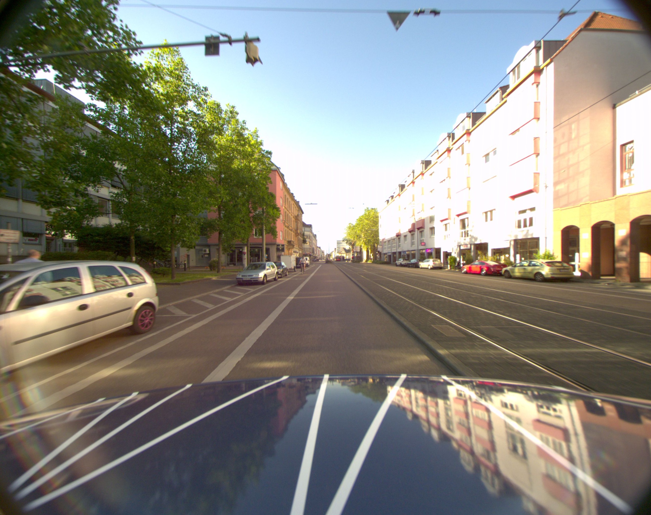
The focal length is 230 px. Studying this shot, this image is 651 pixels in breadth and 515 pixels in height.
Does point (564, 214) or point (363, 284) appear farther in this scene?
point (564, 214)

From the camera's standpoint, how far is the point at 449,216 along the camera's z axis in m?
30.9

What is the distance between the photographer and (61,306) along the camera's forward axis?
3701mm

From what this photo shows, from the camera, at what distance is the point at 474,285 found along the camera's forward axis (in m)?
10.9

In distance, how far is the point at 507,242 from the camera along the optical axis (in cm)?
2101

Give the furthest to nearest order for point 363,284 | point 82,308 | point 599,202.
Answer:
point 599,202
point 363,284
point 82,308

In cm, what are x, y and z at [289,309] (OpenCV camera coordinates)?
(-125, 164, 768)

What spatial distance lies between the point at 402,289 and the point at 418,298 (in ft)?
7.18

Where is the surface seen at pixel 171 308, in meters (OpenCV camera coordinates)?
(-5.61, 1.75, 8.25)

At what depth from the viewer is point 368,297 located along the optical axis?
8.25m

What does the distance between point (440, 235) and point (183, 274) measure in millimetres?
32596

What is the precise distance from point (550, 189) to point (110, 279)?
81.2ft

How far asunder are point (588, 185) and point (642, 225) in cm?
391

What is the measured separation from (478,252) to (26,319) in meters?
35.4

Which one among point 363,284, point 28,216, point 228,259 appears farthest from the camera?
point 228,259

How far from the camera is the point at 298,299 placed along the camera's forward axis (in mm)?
9393

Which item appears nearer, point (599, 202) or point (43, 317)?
point (43, 317)

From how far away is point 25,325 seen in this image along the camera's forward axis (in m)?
3.06

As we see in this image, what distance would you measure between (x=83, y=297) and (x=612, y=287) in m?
19.5

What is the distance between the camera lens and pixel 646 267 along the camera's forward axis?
1487 centimetres

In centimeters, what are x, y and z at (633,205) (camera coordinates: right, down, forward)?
(1641, -290, 1223)

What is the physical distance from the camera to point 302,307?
314 inches

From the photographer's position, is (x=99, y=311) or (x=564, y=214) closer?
(x=99, y=311)
